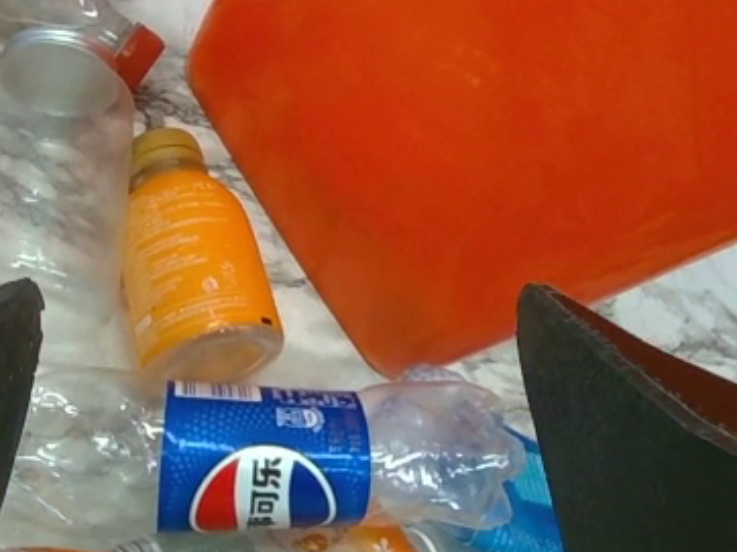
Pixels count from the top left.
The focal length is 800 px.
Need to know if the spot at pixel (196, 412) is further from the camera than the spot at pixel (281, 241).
No
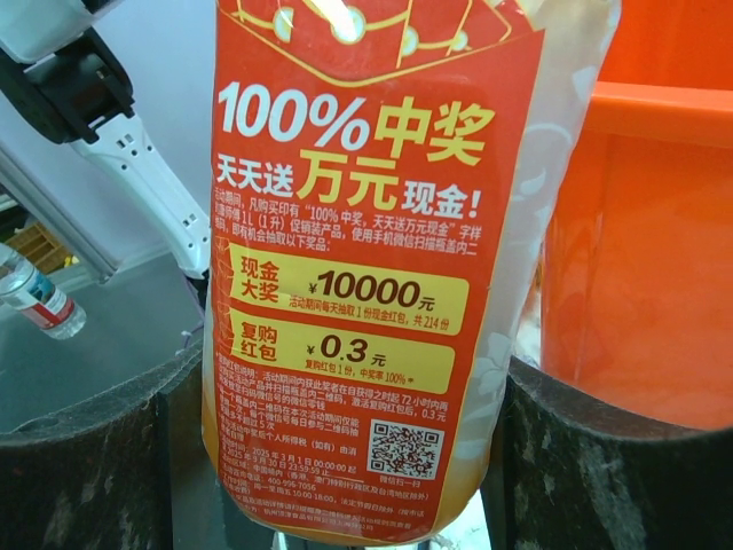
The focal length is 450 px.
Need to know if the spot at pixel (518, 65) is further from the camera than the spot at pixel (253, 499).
No
